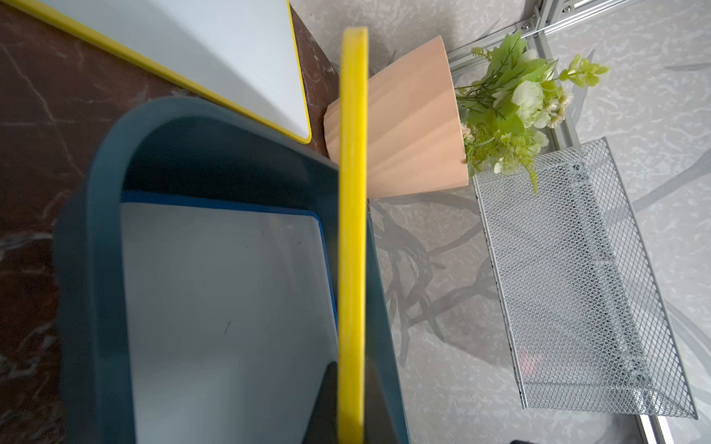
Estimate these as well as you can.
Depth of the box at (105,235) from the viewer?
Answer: About 7.1cm.
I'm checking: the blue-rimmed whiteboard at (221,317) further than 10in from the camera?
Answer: No.
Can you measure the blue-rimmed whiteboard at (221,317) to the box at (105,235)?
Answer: About 9.6cm.
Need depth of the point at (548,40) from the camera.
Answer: About 53.7cm.
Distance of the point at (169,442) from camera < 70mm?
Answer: No.
